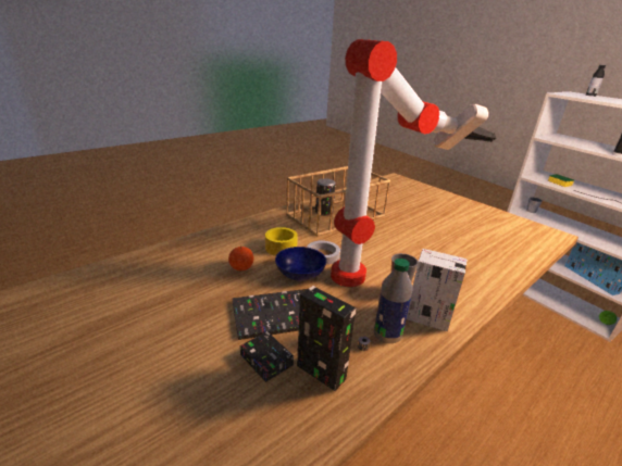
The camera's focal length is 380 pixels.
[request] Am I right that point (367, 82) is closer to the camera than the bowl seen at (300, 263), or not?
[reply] yes
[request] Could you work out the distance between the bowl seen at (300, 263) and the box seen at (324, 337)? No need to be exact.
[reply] 17 inches
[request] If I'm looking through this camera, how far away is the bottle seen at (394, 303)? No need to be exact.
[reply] 30 inches
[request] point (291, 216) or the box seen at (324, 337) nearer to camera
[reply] the box seen at (324, 337)
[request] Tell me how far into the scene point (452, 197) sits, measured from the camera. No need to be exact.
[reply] 63 inches
